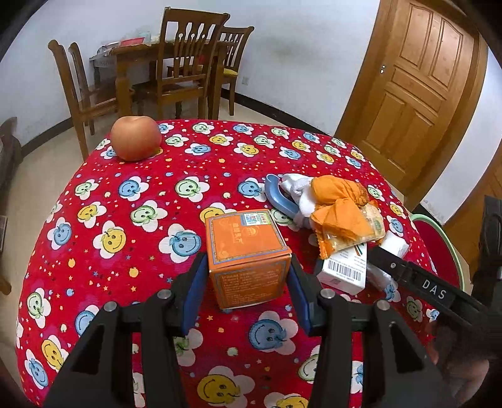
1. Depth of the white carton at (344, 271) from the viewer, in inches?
Depth: 5.9 inches.
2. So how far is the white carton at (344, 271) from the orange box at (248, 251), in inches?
Close to 4.1 inches.
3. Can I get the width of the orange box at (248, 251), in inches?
About 1.7 inches, judging by the image.
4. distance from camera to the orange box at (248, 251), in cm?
9.7 centimeters from the camera.
